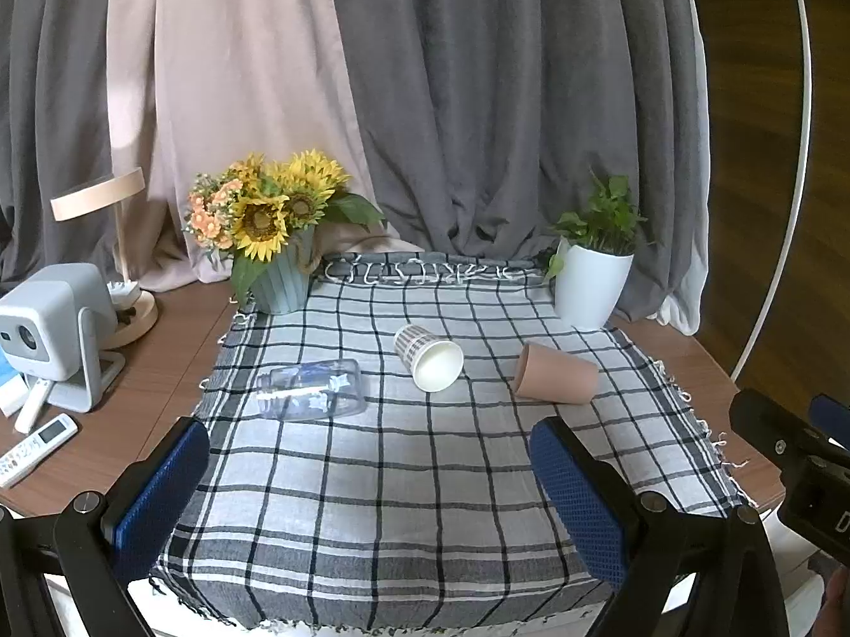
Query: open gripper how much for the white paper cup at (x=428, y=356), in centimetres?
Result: It measures about 6.7 centimetres.
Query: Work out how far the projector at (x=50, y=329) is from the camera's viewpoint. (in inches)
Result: 14.7 inches.
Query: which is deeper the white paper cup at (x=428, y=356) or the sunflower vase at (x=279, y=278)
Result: The more distant is the sunflower vase.
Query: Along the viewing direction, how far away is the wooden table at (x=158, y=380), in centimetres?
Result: Somewhere near 53.0 centimetres.
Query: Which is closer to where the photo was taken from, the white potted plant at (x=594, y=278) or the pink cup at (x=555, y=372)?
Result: It's the pink cup.
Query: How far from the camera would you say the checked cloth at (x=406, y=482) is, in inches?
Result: The checked cloth at (x=406, y=482) sits about 15.3 inches away.
